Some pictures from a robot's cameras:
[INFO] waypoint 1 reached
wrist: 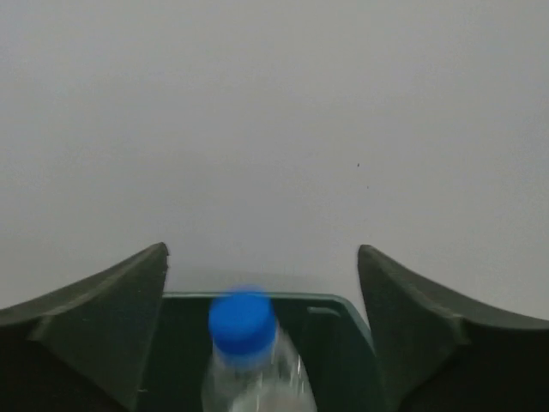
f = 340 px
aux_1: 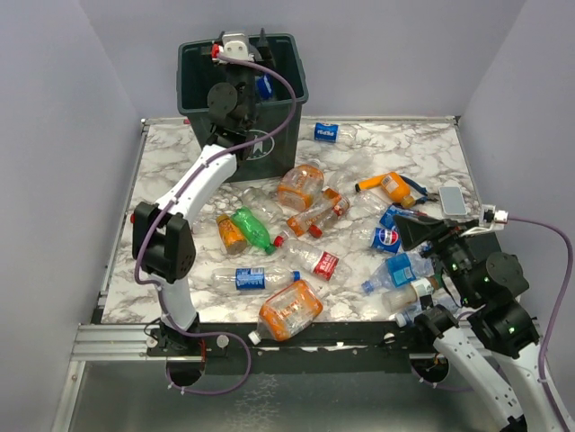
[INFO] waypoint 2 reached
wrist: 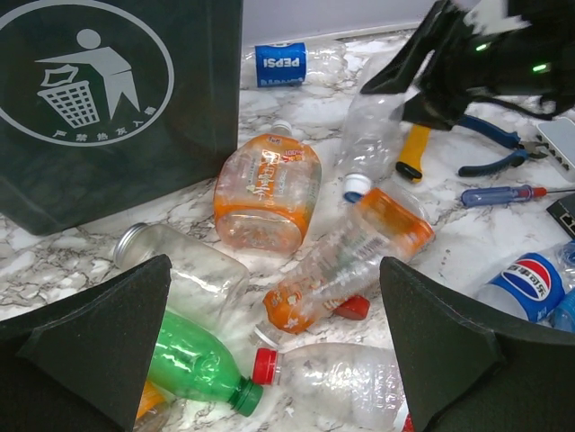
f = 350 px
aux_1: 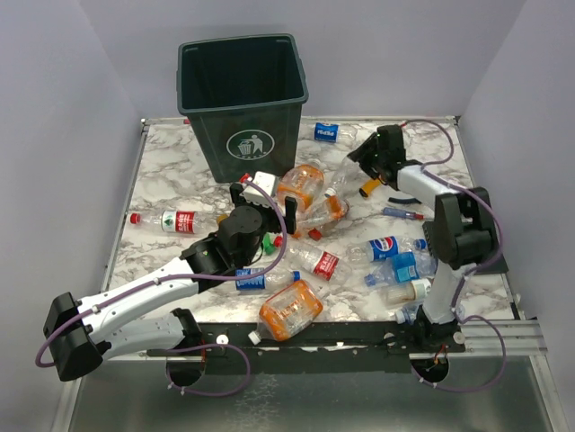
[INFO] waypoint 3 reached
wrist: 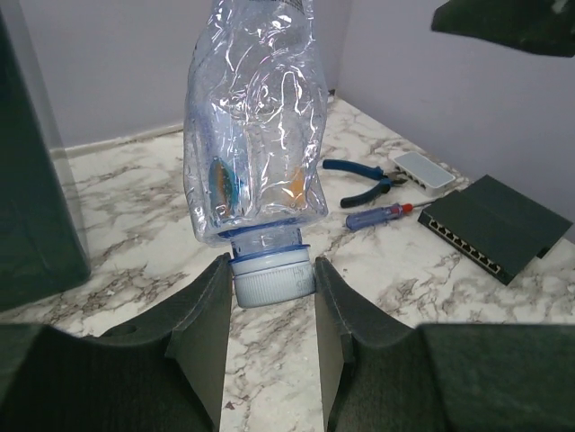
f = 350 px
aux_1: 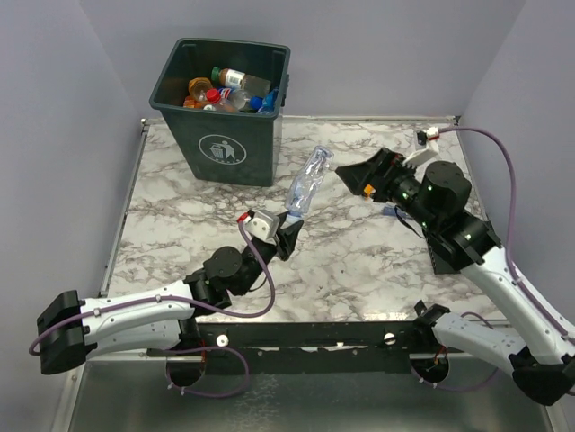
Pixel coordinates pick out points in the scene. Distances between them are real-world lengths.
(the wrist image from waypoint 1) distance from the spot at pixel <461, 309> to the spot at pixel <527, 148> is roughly 42.7 cm
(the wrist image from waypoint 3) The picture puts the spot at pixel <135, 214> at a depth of 51.5 cm.
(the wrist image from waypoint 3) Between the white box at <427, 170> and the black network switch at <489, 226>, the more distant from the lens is the white box.
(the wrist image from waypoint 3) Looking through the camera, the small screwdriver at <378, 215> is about 55.1 cm away.
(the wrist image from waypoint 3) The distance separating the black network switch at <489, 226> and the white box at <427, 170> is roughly 15.6 cm.
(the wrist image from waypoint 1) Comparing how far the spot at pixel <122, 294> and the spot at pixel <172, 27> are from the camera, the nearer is the spot at pixel <122, 294>.
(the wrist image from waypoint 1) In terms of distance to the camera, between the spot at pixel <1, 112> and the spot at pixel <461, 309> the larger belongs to the spot at pixel <1, 112>.
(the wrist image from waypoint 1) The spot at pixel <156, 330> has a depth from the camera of 36.4 cm.
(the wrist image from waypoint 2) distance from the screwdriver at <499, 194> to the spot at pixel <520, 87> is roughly 20.8 cm
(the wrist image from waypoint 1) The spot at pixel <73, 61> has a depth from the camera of 36.2 cm.
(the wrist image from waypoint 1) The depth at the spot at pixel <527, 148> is 40.2 cm.
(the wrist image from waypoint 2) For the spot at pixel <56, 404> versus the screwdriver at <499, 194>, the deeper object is the screwdriver at <499, 194>.
